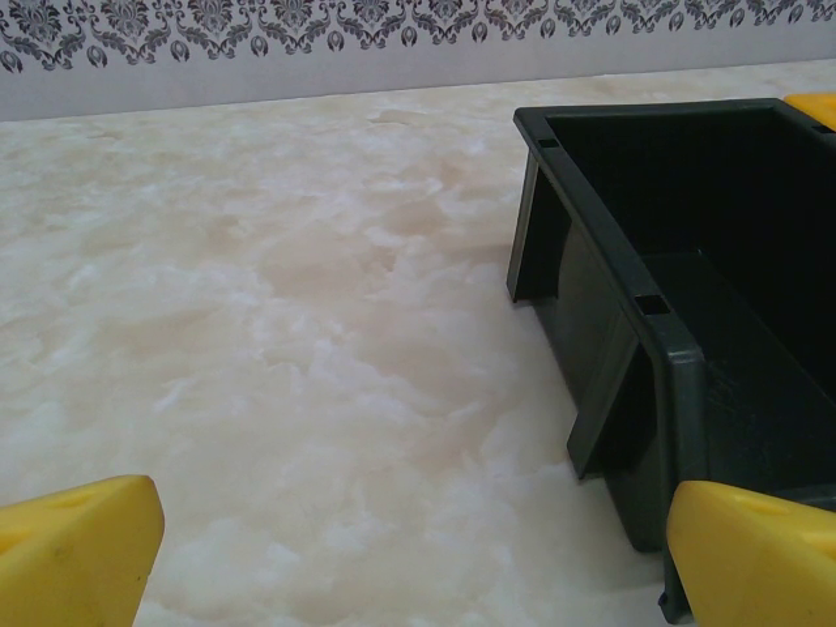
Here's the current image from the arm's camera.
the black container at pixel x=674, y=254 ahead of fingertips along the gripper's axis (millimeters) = 187
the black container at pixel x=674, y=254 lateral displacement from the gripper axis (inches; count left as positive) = -5.4
